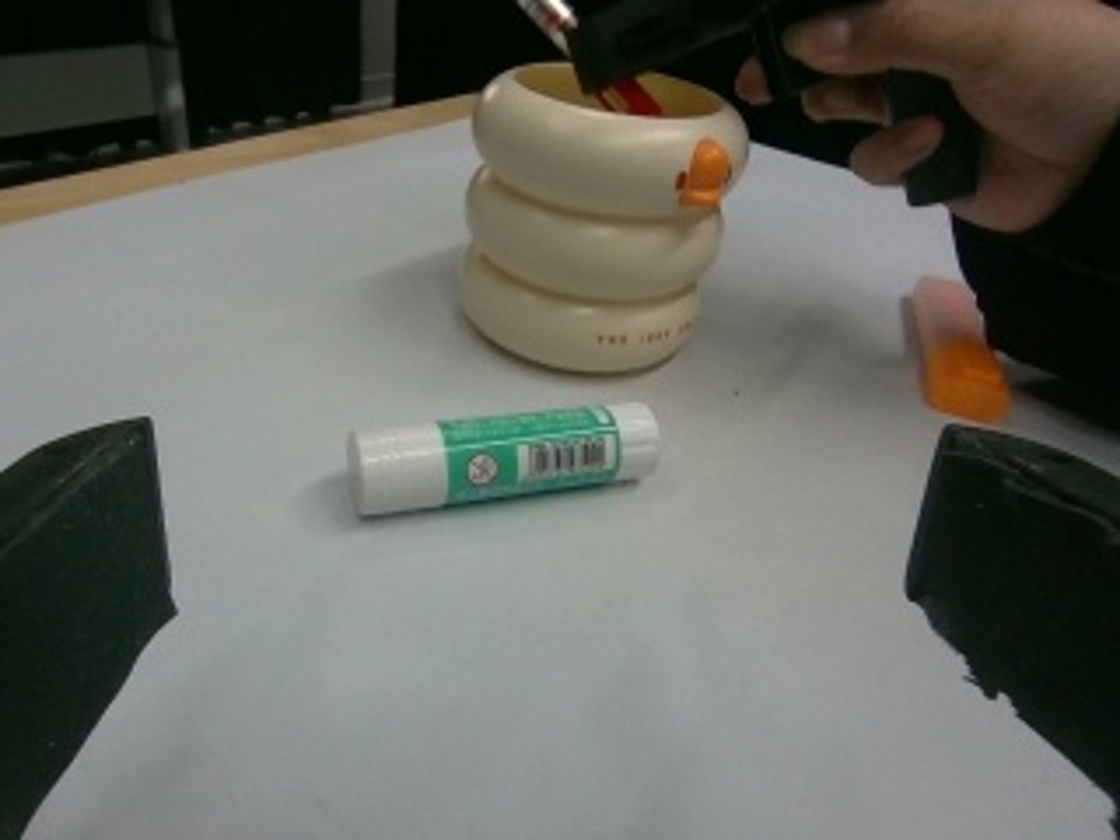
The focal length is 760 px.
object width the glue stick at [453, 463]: 1.0 inches.
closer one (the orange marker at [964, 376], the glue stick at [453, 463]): The glue stick.
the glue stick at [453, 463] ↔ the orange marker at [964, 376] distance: 8.7 inches.
